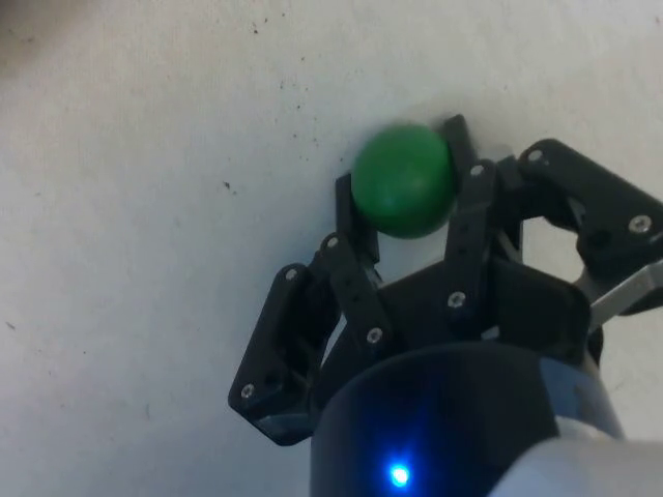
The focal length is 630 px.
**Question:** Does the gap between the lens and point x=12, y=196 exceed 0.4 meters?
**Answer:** nope

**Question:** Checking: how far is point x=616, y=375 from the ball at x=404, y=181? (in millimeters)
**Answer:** 210 millimeters

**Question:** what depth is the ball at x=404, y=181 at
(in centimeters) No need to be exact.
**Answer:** 23 centimeters

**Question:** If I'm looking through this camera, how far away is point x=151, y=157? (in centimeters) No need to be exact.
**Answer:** 25 centimeters

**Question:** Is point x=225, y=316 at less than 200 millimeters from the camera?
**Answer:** nope

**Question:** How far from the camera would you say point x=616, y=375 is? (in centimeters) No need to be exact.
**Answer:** 36 centimeters

